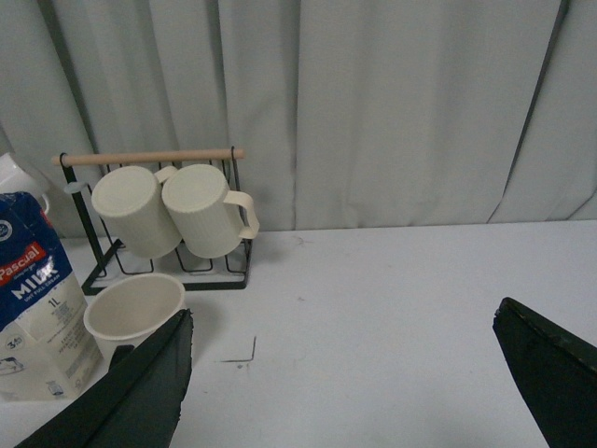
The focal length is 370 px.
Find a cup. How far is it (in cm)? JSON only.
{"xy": [136, 303], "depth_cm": 40.8}
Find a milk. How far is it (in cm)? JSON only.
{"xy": [36, 300], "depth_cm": 31.6}
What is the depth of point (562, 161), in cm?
55.4
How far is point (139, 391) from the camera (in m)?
0.073
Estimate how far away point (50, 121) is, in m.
0.501
